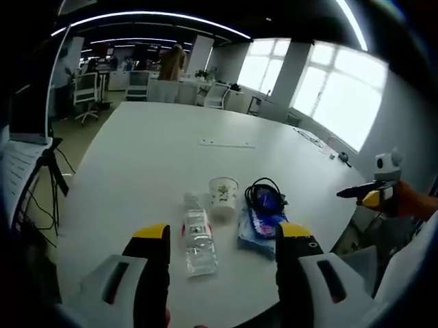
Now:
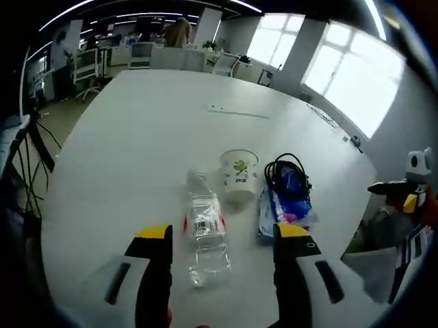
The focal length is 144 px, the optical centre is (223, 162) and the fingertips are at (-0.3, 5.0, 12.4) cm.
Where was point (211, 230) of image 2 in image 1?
[202, 232]
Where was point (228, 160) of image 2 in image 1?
[214, 186]
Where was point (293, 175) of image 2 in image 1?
[269, 195]
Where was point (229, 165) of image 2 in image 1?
[215, 188]
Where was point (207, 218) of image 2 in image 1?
[198, 224]
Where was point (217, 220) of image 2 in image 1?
[207, 228]
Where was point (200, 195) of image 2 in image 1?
[194, 210]
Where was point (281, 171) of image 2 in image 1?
[258, 192]
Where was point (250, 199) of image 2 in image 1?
[231, 214]
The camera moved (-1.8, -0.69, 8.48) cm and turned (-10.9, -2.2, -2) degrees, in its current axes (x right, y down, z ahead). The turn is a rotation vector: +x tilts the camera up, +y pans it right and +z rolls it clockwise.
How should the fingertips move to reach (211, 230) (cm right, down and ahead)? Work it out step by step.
In image 1: (202, 232)
Lens distortion: too large to triangulate
Estimated depth ~ 15.4 cm
Right of the camera ~ -1.4 cm
Down from the camera ~ 7.9 cm
From the fingertips = (right, down, depth) - fingertips = (-1.4, 7.9, 15.4) - (-0.3, 5.0, 12.4) = (-1.1, 2.9, 3.0) cm
Between the fingers? no
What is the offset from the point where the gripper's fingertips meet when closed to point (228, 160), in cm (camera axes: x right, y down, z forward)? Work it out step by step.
In image 1: (214, 186)
Lens distortion: small
Without the rotation = (214, 186) rotated by (10.9, 2.2, 2) degrees = (219, 158)
Shift in x = 219 - 228 = -9 px, too small to triangulate
Estimated depth ~ 24.8 cm
Right of the camera = (x - centre x) * depth / focal length = (228 - 223) * 24.8 / 144 = 0.9 cm
Down from the camera = (y - centre y) * depth / focal length = (160 - 162) * 24.8 / 144 = -0.3 cm
From the fingertips = (right, down, depth) - fingertips = (0.9, -0.3, 24.8) - (-0.3, 5.0, 12.4) = (1.2, -5.3, 12.4) cm
Between the fingers? no
